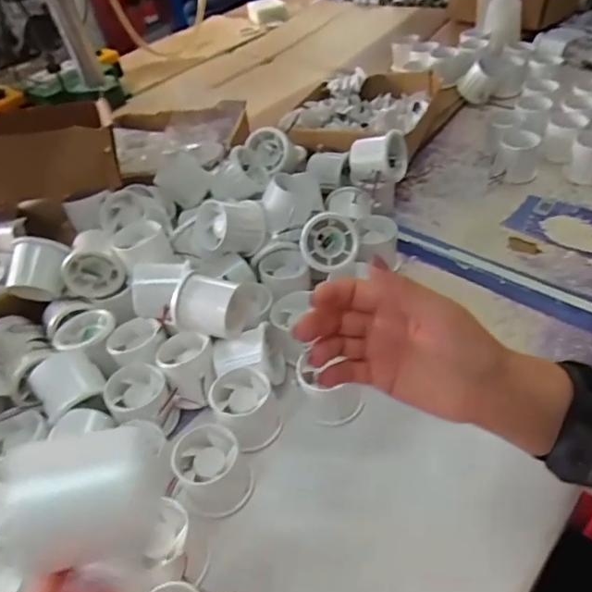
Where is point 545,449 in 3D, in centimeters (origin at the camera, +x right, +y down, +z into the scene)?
(15.7, 9.6, 32.5)

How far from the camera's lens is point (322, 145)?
26.85 inches

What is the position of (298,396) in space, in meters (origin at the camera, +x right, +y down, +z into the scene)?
(0.002, 0.089, 0.464)

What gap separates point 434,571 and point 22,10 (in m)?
2.616

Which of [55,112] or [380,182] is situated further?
[55,112]

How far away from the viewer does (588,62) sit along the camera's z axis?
0.927 meters

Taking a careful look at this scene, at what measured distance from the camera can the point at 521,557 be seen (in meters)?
0.359

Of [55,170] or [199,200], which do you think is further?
[199,200]

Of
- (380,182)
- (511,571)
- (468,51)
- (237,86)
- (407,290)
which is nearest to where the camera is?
(407,290)

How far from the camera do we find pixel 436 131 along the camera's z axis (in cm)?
82.6

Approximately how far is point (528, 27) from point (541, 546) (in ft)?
3.200

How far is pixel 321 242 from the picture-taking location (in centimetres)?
52.3

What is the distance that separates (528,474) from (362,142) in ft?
1.350

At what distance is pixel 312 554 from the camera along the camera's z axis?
0.384 metres

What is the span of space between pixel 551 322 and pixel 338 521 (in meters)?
0.290

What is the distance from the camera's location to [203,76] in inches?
43.10

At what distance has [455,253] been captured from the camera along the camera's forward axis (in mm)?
598

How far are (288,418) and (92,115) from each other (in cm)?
51.3

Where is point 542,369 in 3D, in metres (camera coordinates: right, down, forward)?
(0.155, 0.046, 0.325)

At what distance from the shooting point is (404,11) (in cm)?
132.5

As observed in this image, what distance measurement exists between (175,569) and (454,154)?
0.646 meters

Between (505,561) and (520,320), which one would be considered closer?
(505,561)

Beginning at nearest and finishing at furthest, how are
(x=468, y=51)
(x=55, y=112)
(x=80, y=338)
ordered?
(x=80, y=338)
(x=55, y=112)
(x=468, y=51)
